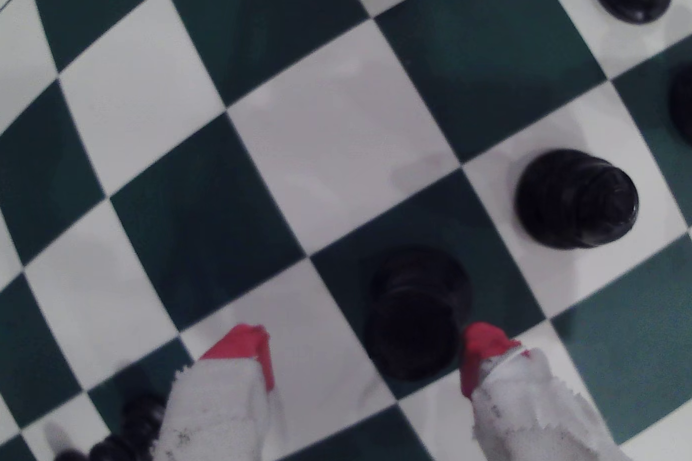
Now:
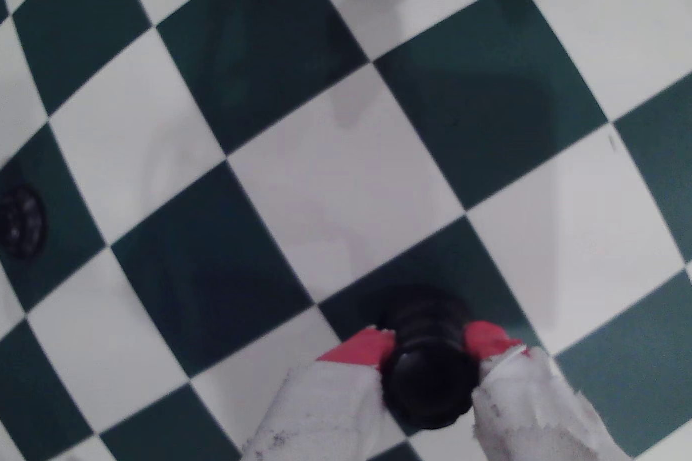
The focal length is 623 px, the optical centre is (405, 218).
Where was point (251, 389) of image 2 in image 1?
out of view
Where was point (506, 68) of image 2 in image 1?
[669, 323]
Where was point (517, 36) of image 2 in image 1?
[682, 292]
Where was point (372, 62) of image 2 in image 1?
[550, 320]
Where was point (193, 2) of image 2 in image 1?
[355, 236]
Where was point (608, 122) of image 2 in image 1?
out of view
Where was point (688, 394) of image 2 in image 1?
out of view
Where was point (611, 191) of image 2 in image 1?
out of view
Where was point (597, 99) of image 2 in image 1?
out of view
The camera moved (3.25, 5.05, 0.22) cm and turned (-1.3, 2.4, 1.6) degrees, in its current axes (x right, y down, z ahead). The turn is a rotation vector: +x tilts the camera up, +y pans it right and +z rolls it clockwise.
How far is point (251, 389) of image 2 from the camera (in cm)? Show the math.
Same point in image 1: out of view, so can't triangulate
Depth ≈ 13.2 cm
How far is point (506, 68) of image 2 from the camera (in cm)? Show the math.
Same point in image 1: (669, 323)
Lens distortion: too large to triangulate
Depth ≈ 12.5 cm
